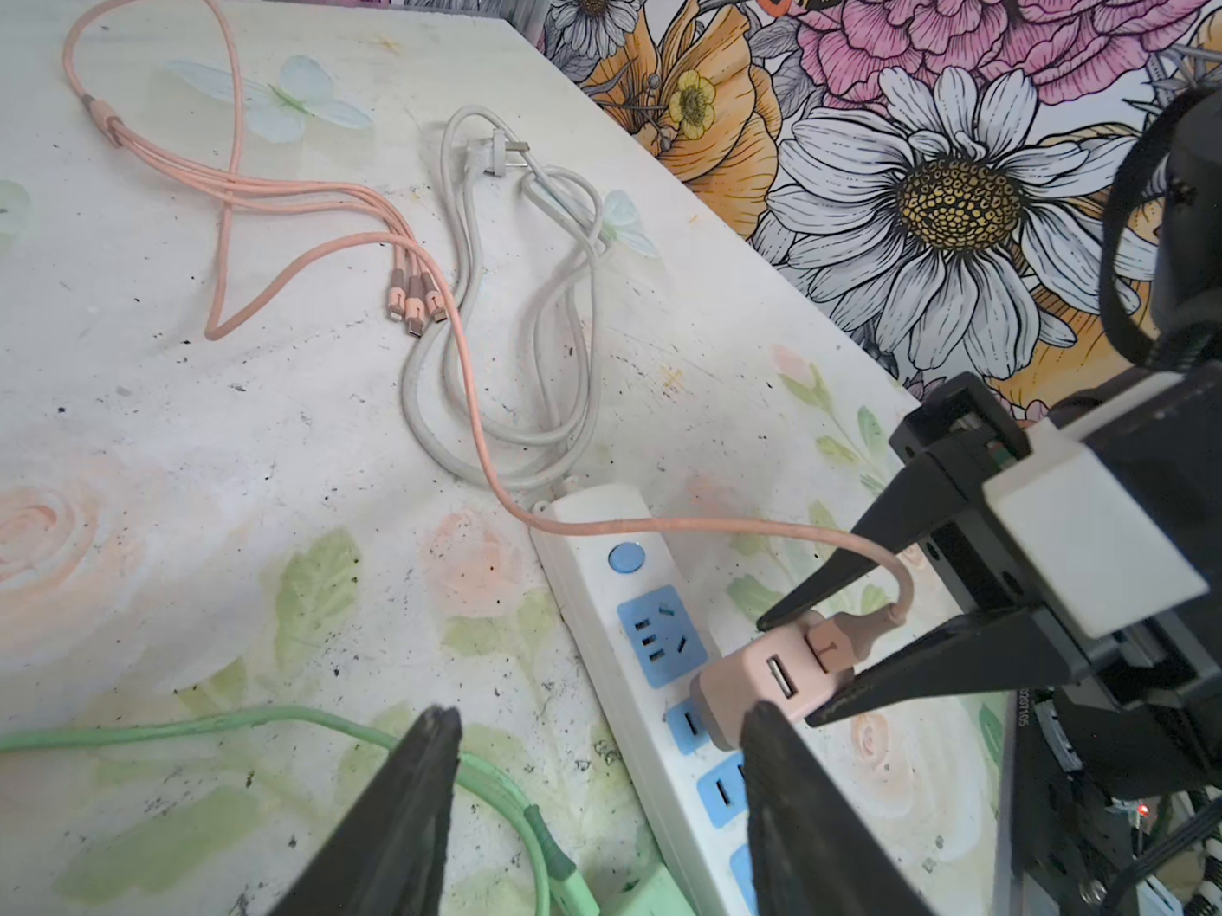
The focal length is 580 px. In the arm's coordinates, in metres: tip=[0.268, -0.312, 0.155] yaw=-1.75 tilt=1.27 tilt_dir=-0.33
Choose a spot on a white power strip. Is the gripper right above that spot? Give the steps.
White power strip: pixel (619, 591)
Spot straight below the gripper: (406, 880)
Offset right in the image ≈ 0.064 m
Offset up in the image ≈ 0.093 m
Image right, in the arm's axes = (cos(yaw), sin(yaw)) = (cos(-1.75), sin(-1.75)) = (-0.178, -0.984)
Image up, in the arm's axes = (-sin(yaw), cos(yaw)) = (0.984, -0.178)
Move = offset right × image right + offset up × image up = 0.064 × (-0.178, -0.984) + 0.093 × (0.984, -0.178) = (0.080, -0.080) m
New position = tip + move = (0.268, -0.312) + (0.080, -0.080) = (0.348, -0.392) m
Distance to move = √(0.080² + (-0.080)²) = 0.113 m
Lined up (within 0.02 m)? 0.113 ≥ 0.02, so no
